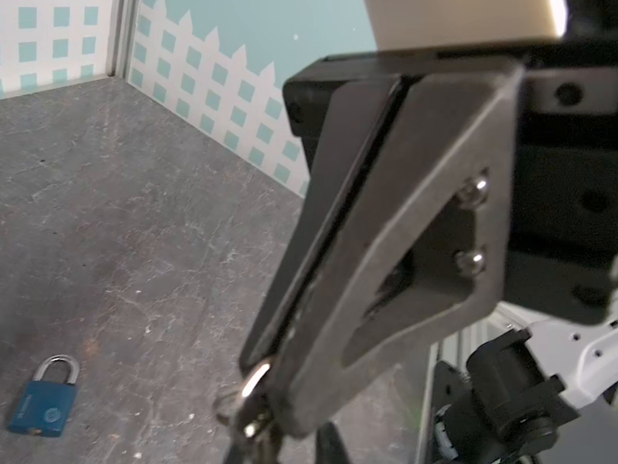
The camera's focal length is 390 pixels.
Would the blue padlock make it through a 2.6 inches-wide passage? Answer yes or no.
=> yes
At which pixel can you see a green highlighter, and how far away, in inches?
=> not visible
